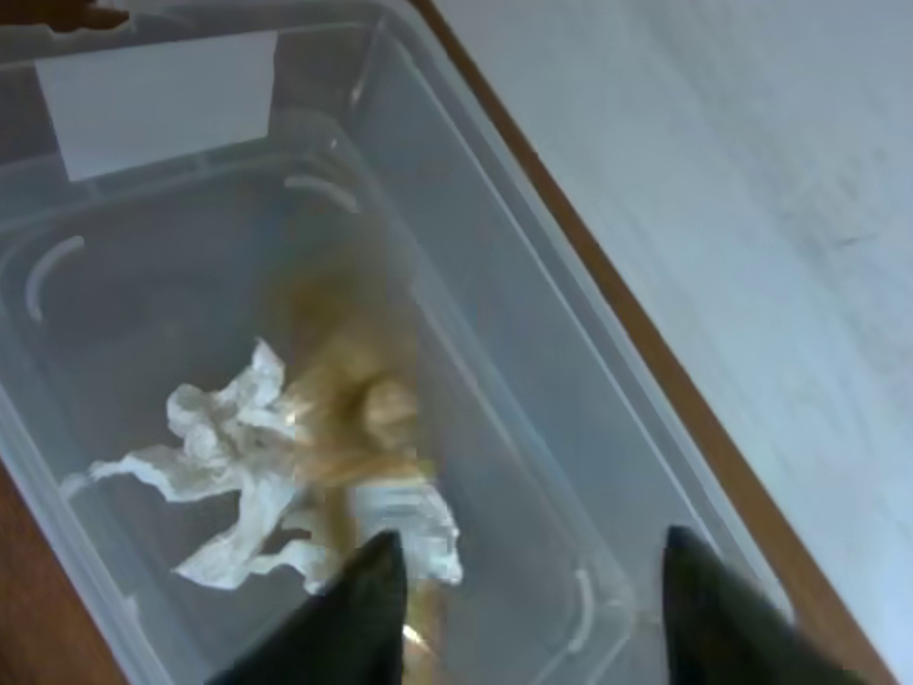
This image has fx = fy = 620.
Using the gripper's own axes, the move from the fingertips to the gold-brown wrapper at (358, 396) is 0.085 m to the left, 0.078 m down and 0.179 m forward.
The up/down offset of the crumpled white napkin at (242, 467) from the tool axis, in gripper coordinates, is 0.077 m down.
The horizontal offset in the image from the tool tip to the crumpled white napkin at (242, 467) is 0.116 m to the left.
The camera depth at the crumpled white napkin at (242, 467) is 0.241 m.
